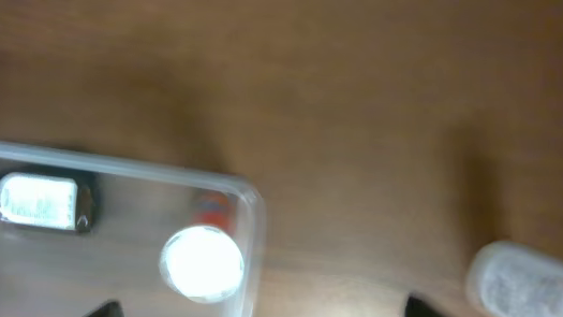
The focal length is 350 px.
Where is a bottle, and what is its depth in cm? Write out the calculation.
Location: (36, 197)
Opposite edges: (13, 222), (19, 169)
Size in pixels = √((19 - 13)² + (222 - 169)²) = 53 px
Real size ≈ 3.9 cm
Depth = focal length · real size / size in pixels = 350 · 3.9 / 53 = 25.8 cm
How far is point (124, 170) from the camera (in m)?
0.28
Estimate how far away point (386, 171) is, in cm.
28.1
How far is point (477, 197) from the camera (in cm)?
28.4
